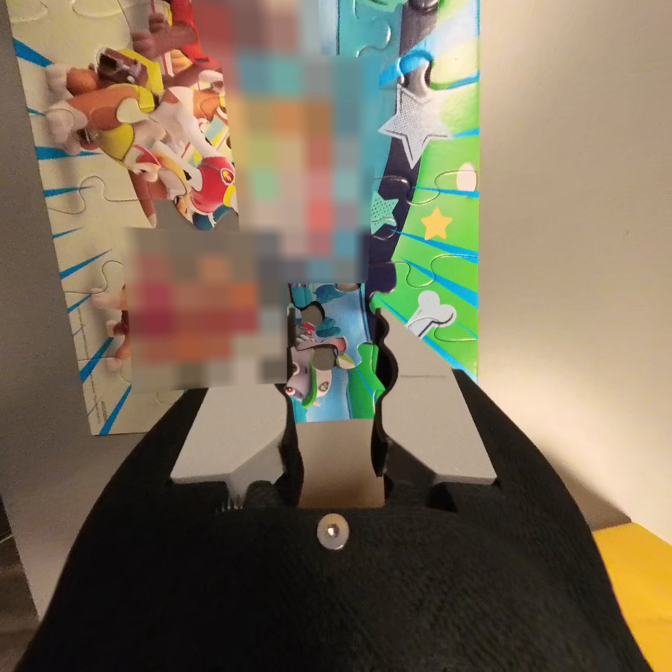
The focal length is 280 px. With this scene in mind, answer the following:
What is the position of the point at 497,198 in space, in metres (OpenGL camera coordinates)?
(0.086, 0.072, -0.149)

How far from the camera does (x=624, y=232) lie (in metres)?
0.150

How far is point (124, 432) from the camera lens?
0.564ft

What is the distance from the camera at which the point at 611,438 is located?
16.5cm

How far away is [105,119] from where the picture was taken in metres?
0.148

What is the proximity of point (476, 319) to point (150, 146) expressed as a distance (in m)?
0.198

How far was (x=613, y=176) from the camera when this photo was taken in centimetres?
14.6

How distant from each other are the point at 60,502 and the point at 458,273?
11.08 inches

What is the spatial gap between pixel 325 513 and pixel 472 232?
15.2 cm

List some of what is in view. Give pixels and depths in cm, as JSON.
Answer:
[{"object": "puzzle", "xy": [447, 261], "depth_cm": 15.4}]

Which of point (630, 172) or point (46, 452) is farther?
point (46, 452)

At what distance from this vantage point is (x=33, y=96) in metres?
0.147

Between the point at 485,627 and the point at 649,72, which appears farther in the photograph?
the point at 649,72

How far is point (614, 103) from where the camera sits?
0.463 ft

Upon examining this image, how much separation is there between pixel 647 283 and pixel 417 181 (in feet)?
0.450

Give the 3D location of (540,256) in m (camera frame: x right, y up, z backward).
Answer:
(0.111, 0.043, -0.153)

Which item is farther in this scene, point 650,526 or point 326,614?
point 650,526

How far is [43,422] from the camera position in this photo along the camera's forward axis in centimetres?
17.3
